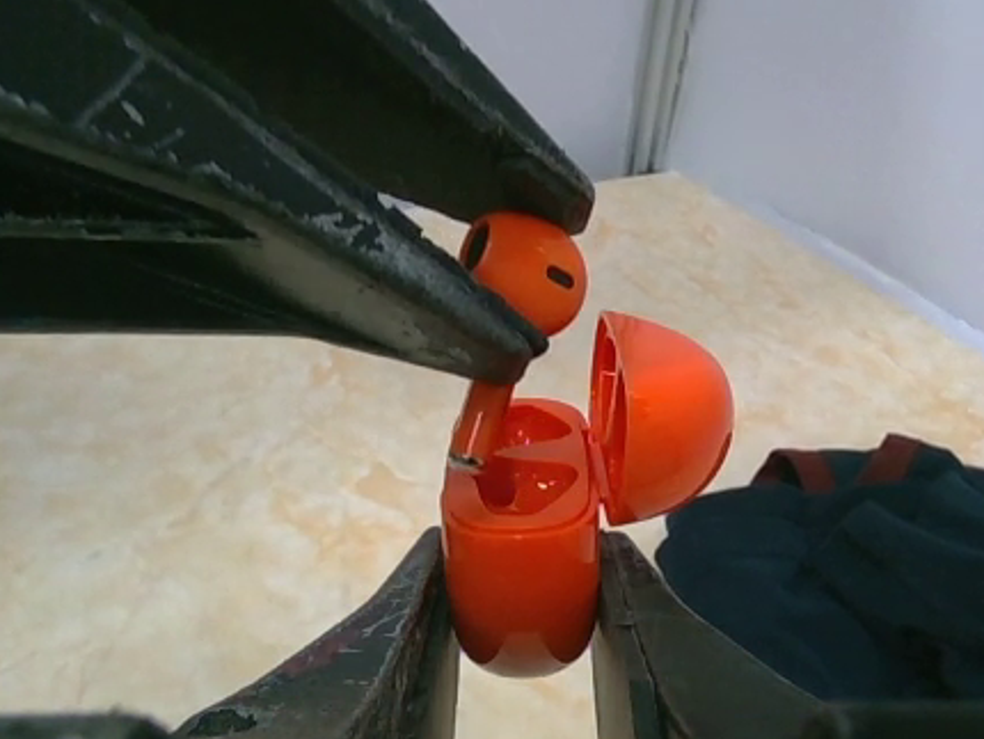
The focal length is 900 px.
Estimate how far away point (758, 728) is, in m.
0.072
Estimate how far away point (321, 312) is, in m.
0.103
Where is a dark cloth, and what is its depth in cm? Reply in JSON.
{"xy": [893, 570], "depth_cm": 37.1}
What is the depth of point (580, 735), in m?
0.373
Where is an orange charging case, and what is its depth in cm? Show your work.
Location: (522, 522)
Edges: (458, 637), (682, 336)
Apparent span = sqrt((682 - 458)^2 + (637 - 336)^2) = 375 px
True span ≈ 4.9 cm
Distance = focal length * true span / apparent span = 900 * 4.9 / 375 = 11.8 cm
